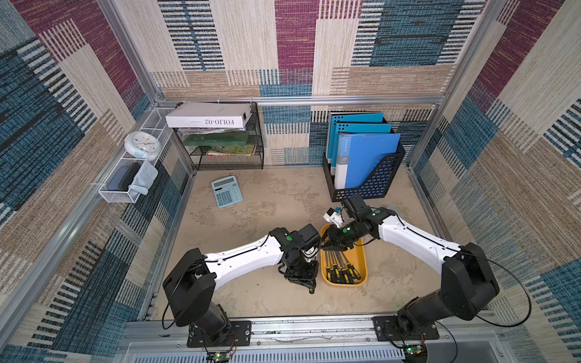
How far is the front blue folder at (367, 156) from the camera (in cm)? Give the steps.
Physical size: about 19.9 cm
Edges: (367, 133), (367, 180)
Size in pixels = 180 - 133 = 47 px
Focal length: about 230 px
Distance from the camera = focal length * physical size / size in pixels = 230 * 19.9 / 47 = 97.4 cm
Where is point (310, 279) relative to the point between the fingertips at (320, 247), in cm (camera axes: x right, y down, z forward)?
-4.5, 5.7, -14.1
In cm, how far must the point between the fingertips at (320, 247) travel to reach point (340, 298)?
20.4
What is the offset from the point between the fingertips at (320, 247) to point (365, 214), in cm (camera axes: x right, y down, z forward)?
12.4, -13.1, -11.7
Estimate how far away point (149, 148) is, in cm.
76.1
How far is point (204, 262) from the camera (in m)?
0.458
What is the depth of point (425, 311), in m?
0.584
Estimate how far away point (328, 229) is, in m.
0.768
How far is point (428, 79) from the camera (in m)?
0.917
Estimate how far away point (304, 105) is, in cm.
100.5
